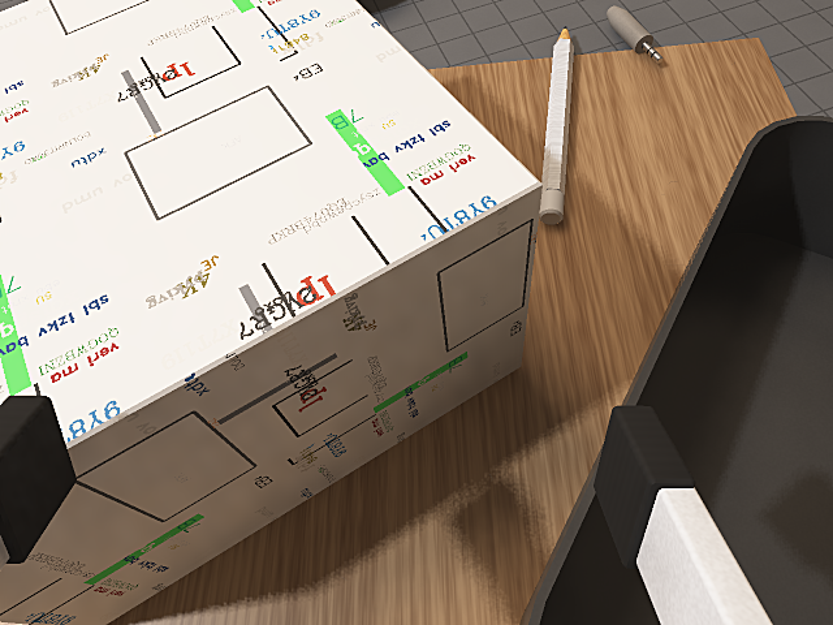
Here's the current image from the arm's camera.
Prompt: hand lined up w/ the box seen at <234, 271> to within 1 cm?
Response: Nope

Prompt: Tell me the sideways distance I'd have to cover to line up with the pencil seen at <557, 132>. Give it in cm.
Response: Right: 8.1 cm

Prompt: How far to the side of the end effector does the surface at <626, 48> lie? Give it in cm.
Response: Right: 12.6 cm

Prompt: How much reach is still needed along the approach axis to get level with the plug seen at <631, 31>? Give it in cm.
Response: 23.8 cm

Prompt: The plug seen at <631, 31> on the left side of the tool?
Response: Nope

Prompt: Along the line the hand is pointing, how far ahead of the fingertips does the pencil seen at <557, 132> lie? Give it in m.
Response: 0.185 m

